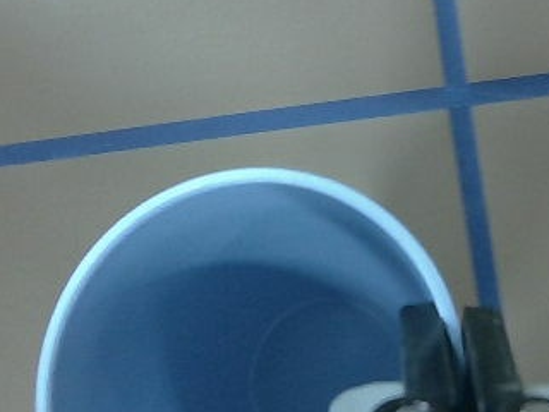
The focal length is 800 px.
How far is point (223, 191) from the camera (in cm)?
18.0
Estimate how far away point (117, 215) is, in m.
0.361
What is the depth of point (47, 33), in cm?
37.0
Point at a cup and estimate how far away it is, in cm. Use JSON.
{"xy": [242, 297], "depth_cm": 22.9}
